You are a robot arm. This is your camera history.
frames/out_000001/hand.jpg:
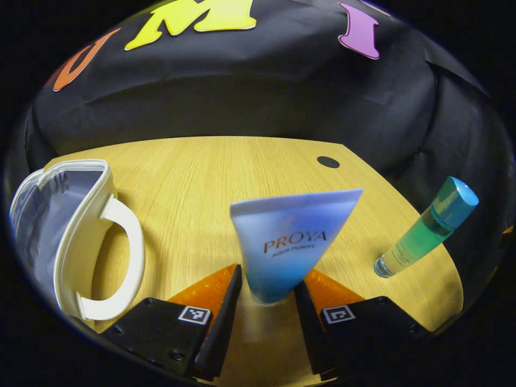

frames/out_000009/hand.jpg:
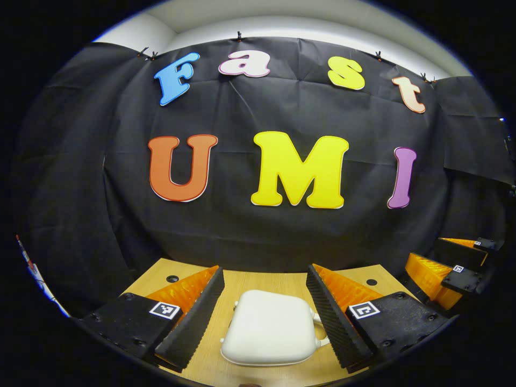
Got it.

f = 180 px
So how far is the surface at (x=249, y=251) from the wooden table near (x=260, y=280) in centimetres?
roughly 14 centimetres
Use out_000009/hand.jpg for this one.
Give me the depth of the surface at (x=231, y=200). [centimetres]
roughly 61 centimetres
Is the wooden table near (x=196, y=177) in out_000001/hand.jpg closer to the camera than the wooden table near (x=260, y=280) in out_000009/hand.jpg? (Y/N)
Y
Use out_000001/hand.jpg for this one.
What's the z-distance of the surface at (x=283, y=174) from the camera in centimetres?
roughly 30 centimetres
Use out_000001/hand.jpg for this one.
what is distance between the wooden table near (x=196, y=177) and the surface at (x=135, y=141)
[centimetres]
roughly 29 centimetres
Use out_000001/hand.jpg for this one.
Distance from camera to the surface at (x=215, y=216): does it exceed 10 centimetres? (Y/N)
Y
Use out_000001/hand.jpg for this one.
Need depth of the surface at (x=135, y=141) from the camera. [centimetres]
roughly 36 centimetres
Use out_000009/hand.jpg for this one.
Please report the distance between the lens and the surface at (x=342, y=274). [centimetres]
roughly 59 centimetres
